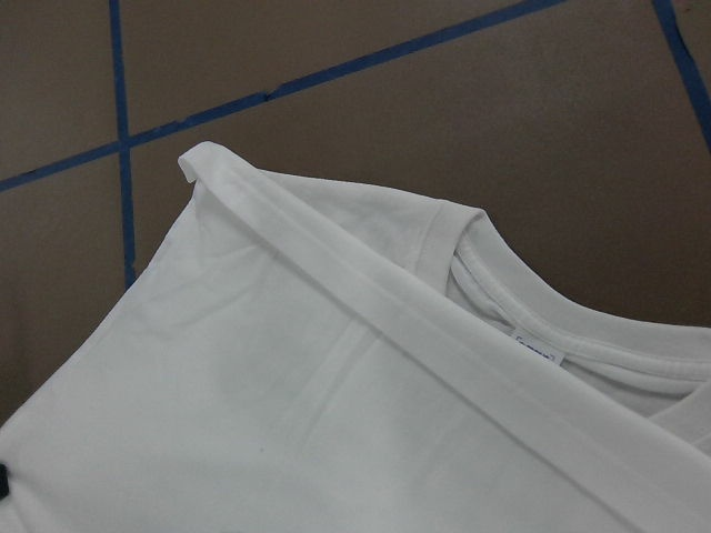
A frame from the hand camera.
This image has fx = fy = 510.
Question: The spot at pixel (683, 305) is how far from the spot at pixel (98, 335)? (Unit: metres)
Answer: approx. 0.378m

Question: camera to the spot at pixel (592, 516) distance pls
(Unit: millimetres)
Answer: approx. 266mm

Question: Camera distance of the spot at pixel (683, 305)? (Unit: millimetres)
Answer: approx. 278mm

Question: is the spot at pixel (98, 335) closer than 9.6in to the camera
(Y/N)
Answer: N

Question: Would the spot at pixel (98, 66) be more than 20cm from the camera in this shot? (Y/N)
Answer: Y

